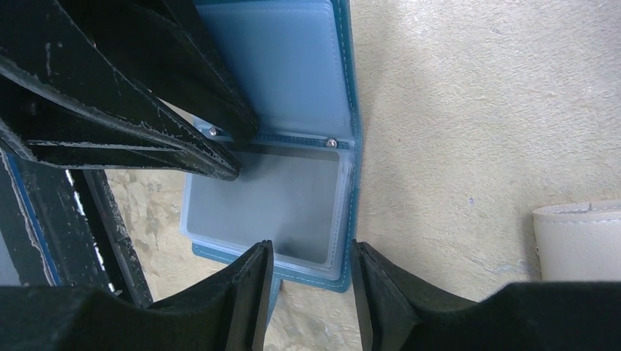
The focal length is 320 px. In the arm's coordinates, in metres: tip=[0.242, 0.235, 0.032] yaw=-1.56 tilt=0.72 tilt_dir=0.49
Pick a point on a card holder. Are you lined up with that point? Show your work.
Card holder: at (281, 38)
Going straight down, the gripper lands at: (320, 249)
Offset right in the image: about -0.005 m
Offset up in the image: about 0.092 m
Image right, in the arm's axes = (cos(yaw), sin(yaw)) = (cos(-1.56), sin(-1.56)) = (0.011, -1.000)
Image up, in the arm's axes = (-sin(yaw), cos(yaw)) = (1.000, 0.011)
Move = offset right * image right + offset up * image up = -0.005 * (0.011, -1.000) + 0.092 * (1.000, 0.011) = (0.092, 0.006) m
New position = tip + move = (0.242, 0.235) + (0.092, 0.006) = (0.334, 0.241) m
Length of the move = sqrt(0.092^2 + 0.006^2) = 0.092 m
Lined up (within 0.02 m)? 0.092 >= 0.02, so no
